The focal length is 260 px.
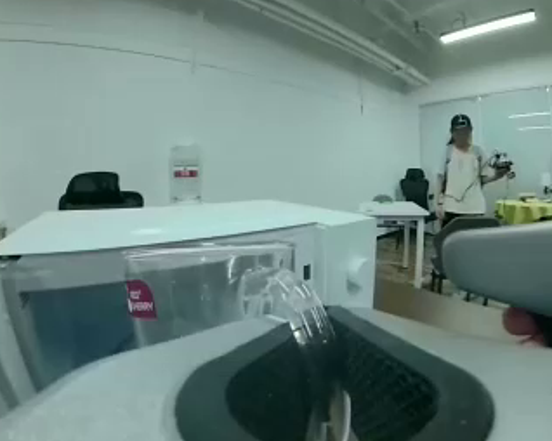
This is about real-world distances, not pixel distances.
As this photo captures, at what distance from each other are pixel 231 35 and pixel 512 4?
3951mm

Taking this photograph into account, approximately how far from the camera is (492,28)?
72.11 inches

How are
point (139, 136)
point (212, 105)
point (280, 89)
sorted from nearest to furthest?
point (139, 136) < point (212, 105) < point (280, 89)

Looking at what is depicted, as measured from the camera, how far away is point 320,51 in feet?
9.401

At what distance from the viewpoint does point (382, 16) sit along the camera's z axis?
8.505 feet

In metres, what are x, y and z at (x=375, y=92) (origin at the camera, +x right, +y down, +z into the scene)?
(1.511, -1.965, 3.519)

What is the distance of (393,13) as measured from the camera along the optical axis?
281.6 cm

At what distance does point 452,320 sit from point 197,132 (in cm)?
232.9

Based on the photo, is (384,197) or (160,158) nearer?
(160,158)

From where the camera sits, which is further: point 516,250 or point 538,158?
point 538,158

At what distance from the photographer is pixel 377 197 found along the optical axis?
371.0cm

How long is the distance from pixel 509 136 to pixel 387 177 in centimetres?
199.3

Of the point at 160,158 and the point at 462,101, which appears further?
the point at 462,101

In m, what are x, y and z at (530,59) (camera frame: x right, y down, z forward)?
(3.583, -2.210, 2.208)

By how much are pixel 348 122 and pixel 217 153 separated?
1.874 metres

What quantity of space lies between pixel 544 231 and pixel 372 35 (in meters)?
4.110

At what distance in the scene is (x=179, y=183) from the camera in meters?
2.136

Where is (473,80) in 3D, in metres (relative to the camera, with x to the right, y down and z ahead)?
(3.042, -2.136, 2.987)

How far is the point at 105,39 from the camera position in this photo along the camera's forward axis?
1711mm

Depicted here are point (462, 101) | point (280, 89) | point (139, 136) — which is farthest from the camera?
point (462, 101)

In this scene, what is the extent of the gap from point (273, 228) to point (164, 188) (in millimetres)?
2140

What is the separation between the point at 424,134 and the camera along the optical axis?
3882mm

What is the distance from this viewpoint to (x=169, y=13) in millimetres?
1913
